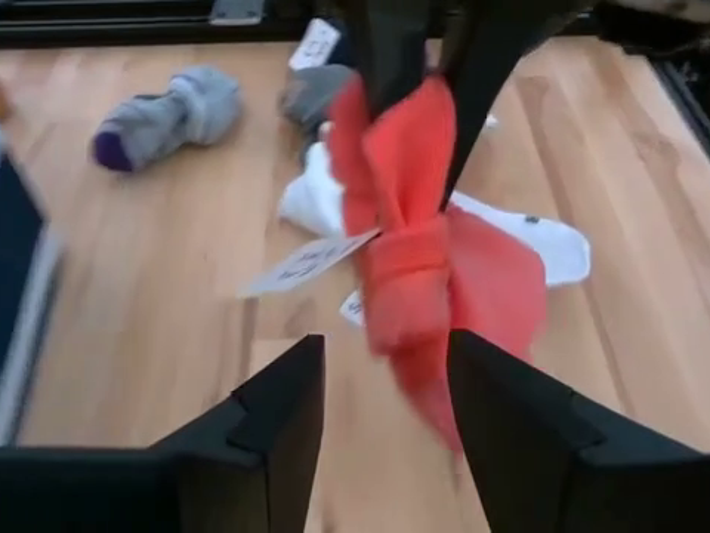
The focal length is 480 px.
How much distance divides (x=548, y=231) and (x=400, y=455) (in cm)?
18.1

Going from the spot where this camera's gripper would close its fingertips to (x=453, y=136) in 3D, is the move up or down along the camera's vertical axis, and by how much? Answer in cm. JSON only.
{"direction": "up", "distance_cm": 5.3}

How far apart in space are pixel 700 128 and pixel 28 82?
63.6 cm

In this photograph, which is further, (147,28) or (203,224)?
(147,28)

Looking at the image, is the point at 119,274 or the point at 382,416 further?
the point at 119,274

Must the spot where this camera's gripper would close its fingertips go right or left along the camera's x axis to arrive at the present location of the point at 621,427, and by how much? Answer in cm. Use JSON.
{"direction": "right", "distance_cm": 2.7}

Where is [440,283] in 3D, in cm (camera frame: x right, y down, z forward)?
(2.2, 0.4, 12.3)

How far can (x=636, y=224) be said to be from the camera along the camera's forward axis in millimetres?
361

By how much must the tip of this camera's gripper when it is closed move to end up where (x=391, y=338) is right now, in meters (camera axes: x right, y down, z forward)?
(0.001, -0.002, 0.013)

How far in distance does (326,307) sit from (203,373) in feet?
0.289

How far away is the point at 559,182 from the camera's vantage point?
1.266ft

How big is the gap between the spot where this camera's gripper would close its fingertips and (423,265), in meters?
0.025

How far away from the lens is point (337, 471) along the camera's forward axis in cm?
26.0

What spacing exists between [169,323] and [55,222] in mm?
140

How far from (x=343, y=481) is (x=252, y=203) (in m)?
0.216

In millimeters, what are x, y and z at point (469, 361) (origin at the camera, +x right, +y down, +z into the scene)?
(22, 18, 90)

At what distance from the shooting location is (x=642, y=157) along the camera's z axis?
40.2cm

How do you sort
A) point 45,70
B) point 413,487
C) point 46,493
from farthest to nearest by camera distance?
1. point 45,70
2. point 413,487
3. point 46,493

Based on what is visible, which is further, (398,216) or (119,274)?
(119,274)

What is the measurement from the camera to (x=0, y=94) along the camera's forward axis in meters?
0.433

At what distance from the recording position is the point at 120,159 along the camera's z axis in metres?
0.374

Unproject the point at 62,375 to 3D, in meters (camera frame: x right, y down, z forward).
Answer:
(-0.181, 0.068, 0.292)

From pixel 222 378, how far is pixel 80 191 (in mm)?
212

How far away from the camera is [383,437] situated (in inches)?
10.64

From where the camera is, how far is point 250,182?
1.271ft

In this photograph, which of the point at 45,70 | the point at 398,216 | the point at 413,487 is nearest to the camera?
the point at 398,216

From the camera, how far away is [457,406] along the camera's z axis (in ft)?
0.322
